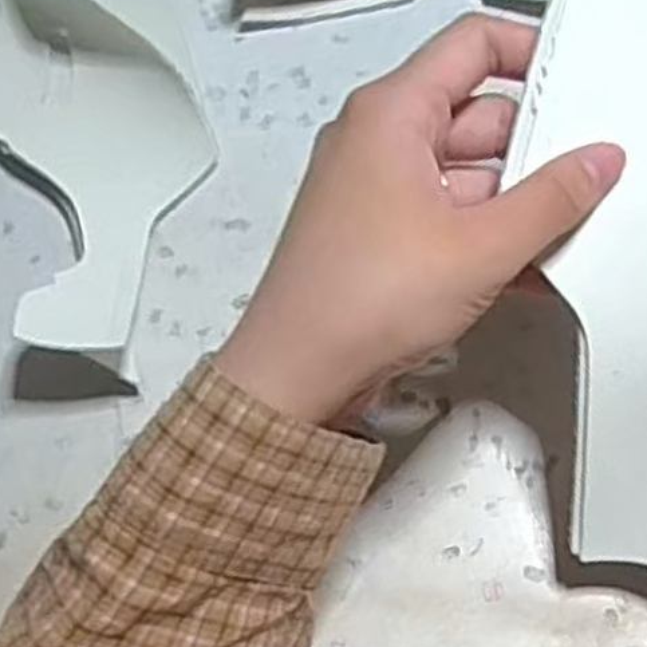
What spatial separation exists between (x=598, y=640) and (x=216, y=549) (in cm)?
14.1

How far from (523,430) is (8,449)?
187 millimetres

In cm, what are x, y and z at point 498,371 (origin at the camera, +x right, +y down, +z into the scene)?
(6.5, 1.8, 37.3)

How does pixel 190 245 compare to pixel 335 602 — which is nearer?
pixel 335 602

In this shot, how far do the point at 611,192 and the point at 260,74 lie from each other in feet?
0.662

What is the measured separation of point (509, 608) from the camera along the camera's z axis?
331 millimetres

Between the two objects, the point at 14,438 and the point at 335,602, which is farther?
the point at 14,438

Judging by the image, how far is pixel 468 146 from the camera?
299 millimetres

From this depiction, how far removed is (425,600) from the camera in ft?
1.103

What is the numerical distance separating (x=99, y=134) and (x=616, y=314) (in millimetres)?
235

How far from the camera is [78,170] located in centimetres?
42.7

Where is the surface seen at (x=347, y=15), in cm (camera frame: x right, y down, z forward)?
(1.3, -12.7, 45.7)

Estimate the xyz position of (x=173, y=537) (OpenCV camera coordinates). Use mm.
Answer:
(-37, 53, 256)

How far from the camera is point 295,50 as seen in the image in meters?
0.454

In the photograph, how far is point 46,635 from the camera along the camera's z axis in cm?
26.0

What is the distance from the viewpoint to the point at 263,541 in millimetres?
264

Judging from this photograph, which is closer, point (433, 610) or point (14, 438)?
point (433, 610)

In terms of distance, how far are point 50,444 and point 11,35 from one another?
7.27 inches

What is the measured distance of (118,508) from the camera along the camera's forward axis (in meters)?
0.261

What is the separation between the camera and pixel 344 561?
0.347m

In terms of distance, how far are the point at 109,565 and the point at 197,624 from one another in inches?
1.09
